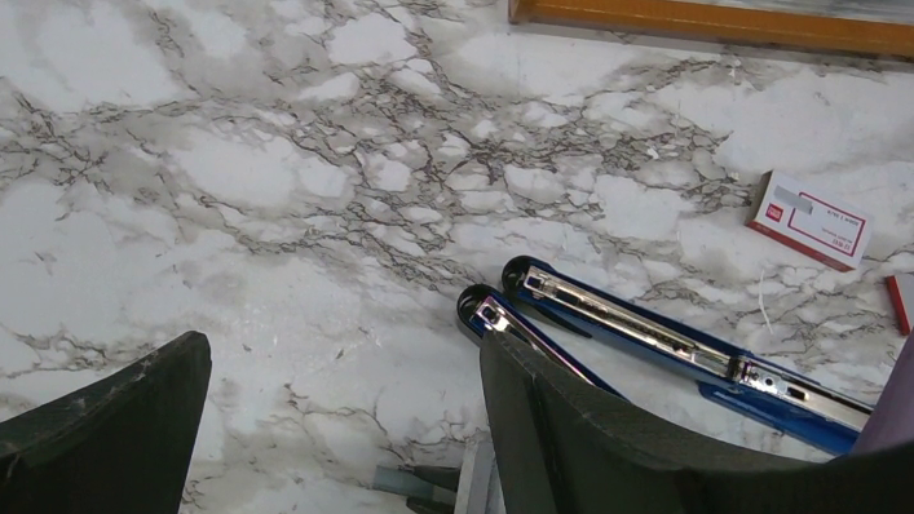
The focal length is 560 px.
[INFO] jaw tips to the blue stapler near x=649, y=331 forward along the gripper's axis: 9.4 centimeters
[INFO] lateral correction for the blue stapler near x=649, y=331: Right
